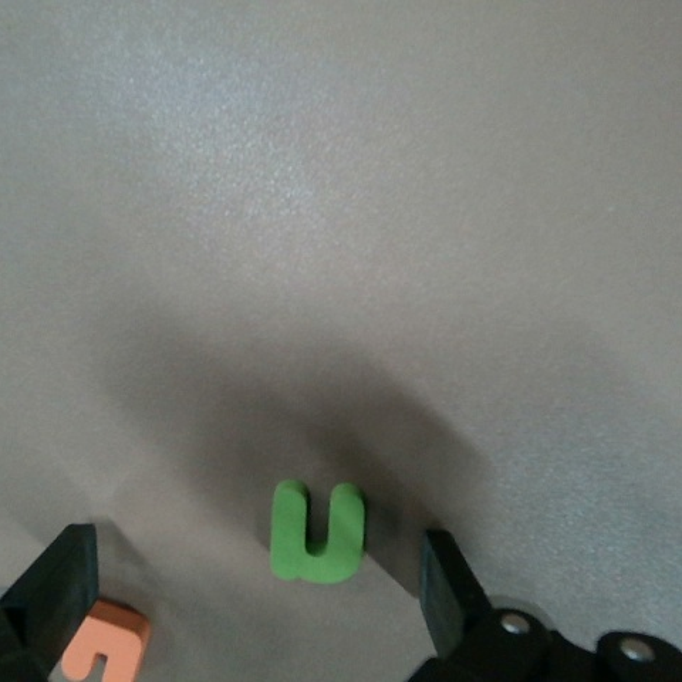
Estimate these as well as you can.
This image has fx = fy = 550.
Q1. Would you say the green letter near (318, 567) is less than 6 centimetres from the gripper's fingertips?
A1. yes

